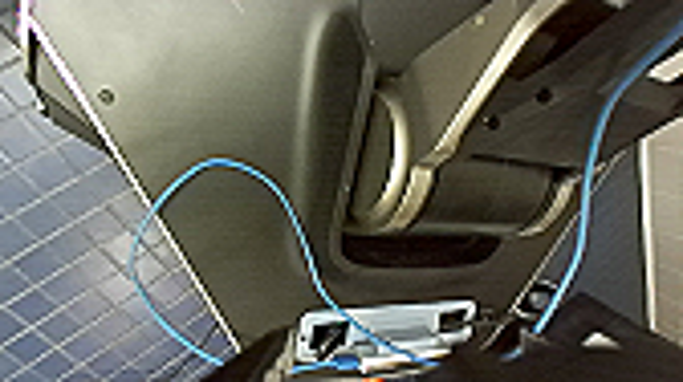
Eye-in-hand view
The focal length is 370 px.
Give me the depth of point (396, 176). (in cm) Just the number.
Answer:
25.3
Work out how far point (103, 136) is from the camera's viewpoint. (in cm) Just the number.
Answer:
24.8
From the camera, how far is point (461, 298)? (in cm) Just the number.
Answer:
42.0
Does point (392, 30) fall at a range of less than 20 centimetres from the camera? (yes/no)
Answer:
no
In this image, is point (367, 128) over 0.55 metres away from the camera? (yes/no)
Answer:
no
